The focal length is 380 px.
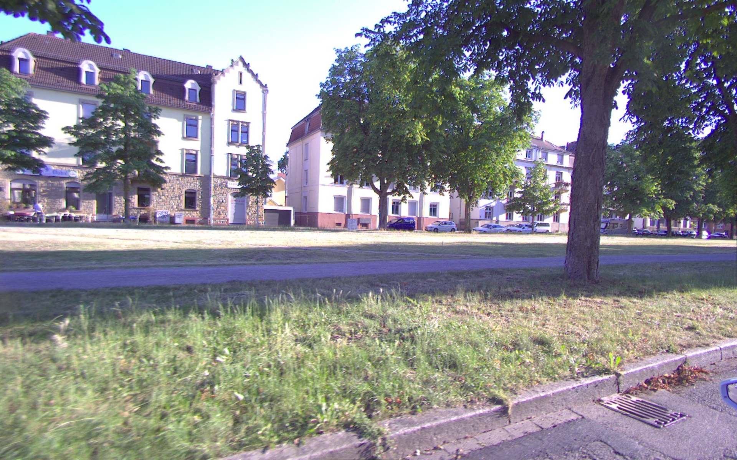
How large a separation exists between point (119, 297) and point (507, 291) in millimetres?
6505

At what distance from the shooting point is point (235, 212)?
135ft

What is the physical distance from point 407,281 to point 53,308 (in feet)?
18.7

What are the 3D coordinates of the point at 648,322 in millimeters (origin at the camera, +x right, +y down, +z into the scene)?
(4110, 1278, 5594)

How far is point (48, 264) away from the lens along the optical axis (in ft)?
28.9

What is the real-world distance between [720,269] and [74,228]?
28792 mm

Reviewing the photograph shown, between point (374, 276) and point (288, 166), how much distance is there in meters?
50.2

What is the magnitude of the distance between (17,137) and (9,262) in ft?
70.4

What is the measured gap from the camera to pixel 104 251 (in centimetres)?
1144

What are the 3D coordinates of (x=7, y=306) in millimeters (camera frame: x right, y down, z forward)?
(-4699, 914, 4884)

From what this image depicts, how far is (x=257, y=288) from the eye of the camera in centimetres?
668

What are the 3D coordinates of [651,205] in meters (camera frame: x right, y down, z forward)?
(37.93, -3.60, 51.09)

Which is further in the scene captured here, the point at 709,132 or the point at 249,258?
the point at 709,132

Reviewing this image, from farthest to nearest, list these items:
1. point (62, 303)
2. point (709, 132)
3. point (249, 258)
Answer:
point (709, 132)
point (249, 258)
point (62, 303)

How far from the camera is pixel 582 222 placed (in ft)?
27.1

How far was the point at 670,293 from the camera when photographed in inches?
297

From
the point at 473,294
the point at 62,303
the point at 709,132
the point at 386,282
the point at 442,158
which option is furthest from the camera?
the point at 442,158

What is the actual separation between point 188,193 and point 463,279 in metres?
37.6

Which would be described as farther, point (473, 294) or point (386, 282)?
point (386, 282)

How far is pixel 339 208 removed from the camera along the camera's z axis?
47.0 metres

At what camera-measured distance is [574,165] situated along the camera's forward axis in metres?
8.39

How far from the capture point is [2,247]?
11.5 metres

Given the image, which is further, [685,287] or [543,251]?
[543,251]
